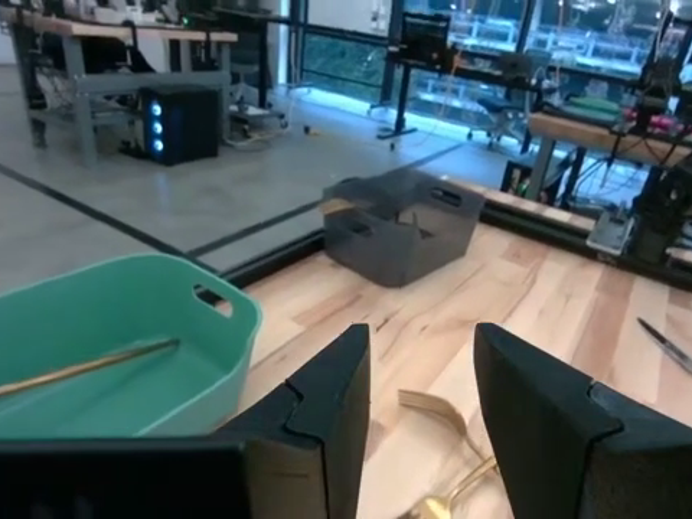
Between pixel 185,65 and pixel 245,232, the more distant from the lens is pixel 185,65.
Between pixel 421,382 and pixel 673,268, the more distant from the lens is pixel 673,268.
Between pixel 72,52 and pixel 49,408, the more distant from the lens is pixel 72,52.
